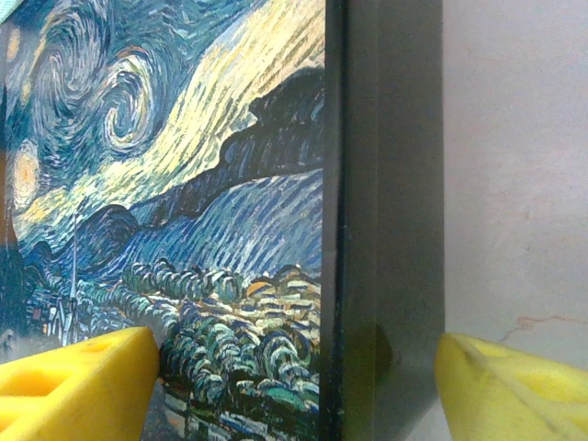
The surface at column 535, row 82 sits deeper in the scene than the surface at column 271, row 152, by 4.6 cm.
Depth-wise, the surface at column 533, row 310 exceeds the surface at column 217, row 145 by 3.2 cm.
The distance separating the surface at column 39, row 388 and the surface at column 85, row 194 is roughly 6.7 cm.
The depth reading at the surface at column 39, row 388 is 7.3 cm.
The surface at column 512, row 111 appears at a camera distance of 12.3 cm.
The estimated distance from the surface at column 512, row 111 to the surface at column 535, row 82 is 1.1 cm.
